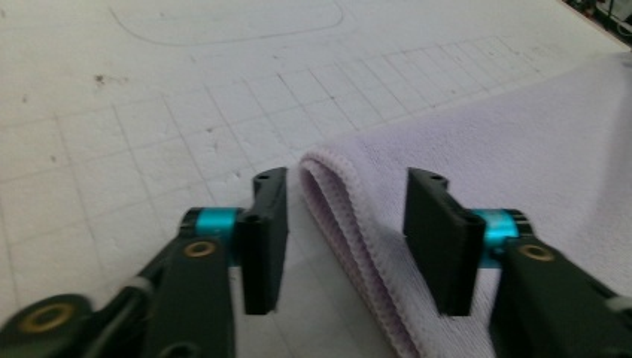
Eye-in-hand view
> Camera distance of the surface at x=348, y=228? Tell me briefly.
I'd say 9.7 cm.
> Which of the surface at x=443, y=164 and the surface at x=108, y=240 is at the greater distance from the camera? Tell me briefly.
The surface at x=443, y=164 is further.
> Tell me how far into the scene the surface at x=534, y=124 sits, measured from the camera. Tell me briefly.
Estimated at 21.5 cm.
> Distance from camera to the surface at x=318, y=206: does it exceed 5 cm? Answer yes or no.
Yes.
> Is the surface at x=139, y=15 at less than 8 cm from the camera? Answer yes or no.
No.
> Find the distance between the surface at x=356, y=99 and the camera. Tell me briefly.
The camera is 17.6 cm from the surface at x=356, y=99.
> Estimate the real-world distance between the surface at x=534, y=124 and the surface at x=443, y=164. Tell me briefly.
I'd say 9.5 cm.
